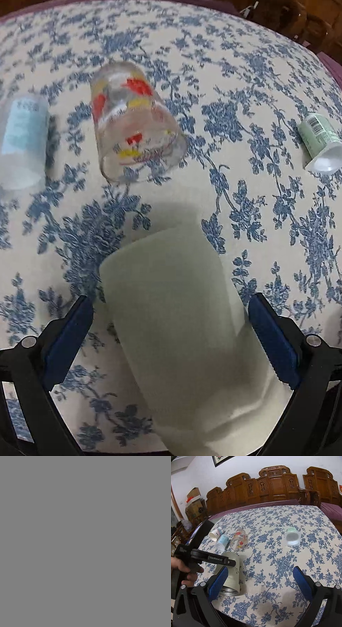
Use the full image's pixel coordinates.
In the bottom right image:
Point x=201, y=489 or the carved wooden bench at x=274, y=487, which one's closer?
The closer one is the carved wooden bench at x=274, y=487.
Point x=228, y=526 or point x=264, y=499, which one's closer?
The closer one is point x=228, y=526.
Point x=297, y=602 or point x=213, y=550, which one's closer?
The closer one is point x=297, y=602.
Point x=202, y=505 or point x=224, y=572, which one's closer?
The closer one is point x=224, y=572.
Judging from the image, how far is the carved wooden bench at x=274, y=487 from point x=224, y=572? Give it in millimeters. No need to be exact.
About 1384 millimetres.
